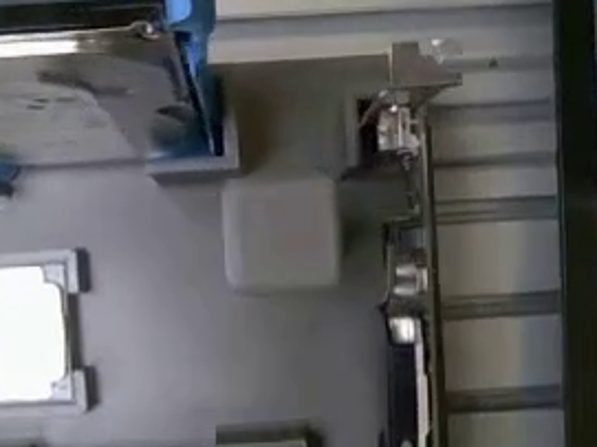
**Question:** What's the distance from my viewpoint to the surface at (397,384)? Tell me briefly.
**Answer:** Its depth is about 27.7 cm.

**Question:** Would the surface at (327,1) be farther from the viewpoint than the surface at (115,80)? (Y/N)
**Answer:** Y

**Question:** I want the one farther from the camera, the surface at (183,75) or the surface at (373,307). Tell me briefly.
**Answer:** That would be the surface at (373,307).

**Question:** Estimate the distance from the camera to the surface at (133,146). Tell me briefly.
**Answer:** It's about 31.8 cm away.

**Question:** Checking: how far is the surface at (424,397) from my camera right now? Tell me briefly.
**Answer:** It's about 27.5 cm away.

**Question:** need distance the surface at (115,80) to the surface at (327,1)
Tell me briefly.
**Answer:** They're about 15.6 cm apart.

